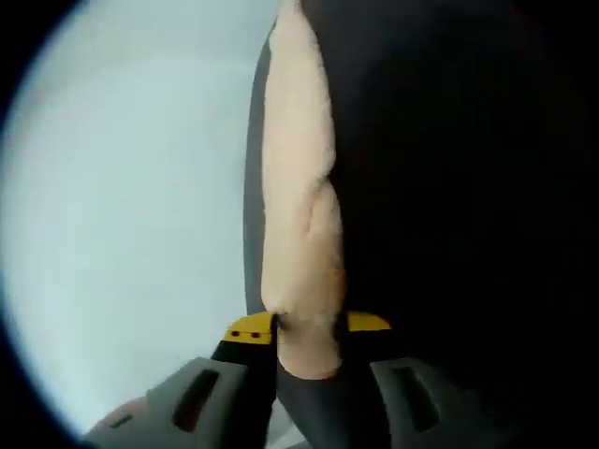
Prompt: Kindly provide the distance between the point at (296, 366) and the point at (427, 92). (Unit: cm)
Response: 18 cm.

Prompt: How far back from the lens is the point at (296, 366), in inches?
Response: 4 in.

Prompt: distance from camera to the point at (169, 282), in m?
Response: 0.46 m.

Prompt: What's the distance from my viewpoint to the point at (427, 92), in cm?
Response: 6 cm.

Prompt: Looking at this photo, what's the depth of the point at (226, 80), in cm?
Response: 64 cm.

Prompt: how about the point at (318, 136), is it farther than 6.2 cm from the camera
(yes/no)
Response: Yes.

